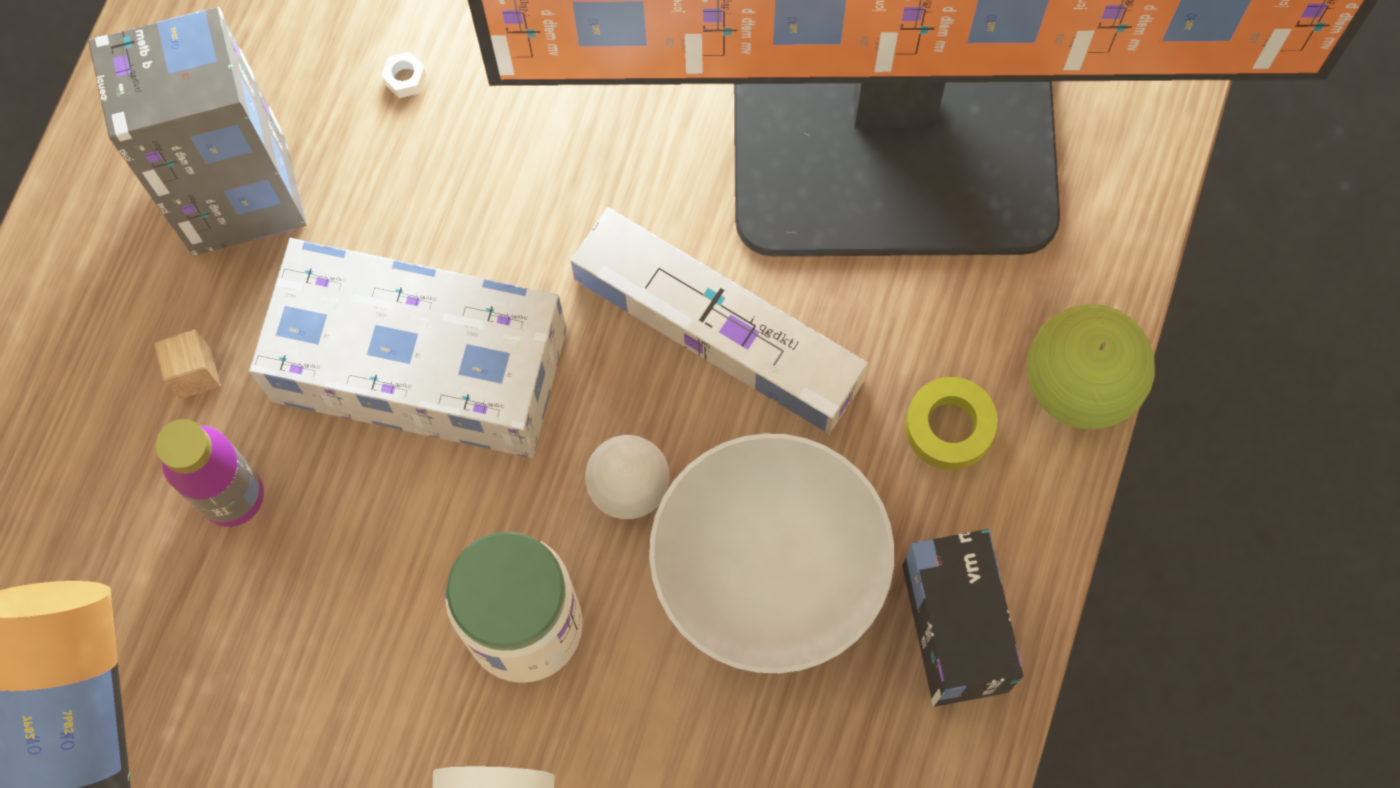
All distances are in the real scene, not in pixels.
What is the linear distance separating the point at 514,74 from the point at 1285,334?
1231 millimetres

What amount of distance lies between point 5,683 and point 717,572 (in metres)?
0.442

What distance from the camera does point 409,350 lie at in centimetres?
124.7

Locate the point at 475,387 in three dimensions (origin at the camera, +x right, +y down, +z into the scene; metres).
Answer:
(-0.141, -0.004, 1.240)

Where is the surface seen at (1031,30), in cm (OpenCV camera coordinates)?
(20.1, -22.0, 119.6)

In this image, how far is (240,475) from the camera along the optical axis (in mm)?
1229

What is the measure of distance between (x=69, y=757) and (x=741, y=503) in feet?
1.459

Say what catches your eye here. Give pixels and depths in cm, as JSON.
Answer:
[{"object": "bottle", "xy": [209, 473], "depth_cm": 119.2}, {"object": "box", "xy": [197, 130], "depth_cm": 117.8}]

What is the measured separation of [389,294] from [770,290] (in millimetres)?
256

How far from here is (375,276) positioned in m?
1.262

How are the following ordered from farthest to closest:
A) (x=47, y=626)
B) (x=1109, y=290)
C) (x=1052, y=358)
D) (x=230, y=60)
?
(x=1109, y=290), (x=1052, y=358), (x=230, y=60), (x=47, y=626)

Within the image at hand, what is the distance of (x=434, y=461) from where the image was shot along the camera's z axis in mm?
1297

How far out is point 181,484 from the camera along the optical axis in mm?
1196

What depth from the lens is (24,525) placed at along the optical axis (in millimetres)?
1287

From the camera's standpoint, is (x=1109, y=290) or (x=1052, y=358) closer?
(x=1052, y=358)

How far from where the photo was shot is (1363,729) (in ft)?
6.796

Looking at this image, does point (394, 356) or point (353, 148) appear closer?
point (394, 356)

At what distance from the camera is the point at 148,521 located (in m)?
1.287
